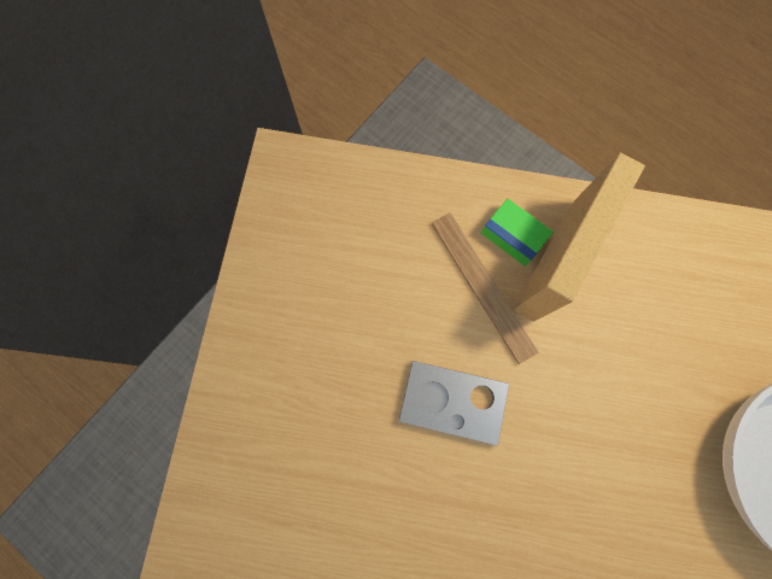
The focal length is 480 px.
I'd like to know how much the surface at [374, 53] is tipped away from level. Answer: Approximately 0 degrees.
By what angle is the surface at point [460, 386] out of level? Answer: Approximately 0 degrees.
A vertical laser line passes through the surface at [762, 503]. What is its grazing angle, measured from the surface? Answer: Approximately 90 degrees.
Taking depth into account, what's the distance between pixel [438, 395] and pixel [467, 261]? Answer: Approximately 12 cm.
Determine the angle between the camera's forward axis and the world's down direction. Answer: Approximately 13 degrees.
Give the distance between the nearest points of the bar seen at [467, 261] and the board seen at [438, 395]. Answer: Approximately 2 cm.
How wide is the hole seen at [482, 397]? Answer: Approximately 2 cm.
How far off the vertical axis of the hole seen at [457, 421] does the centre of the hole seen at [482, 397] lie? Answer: Approximately 3 cm.
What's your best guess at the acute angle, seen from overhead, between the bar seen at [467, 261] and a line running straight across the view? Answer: Approximately 60 degrees.
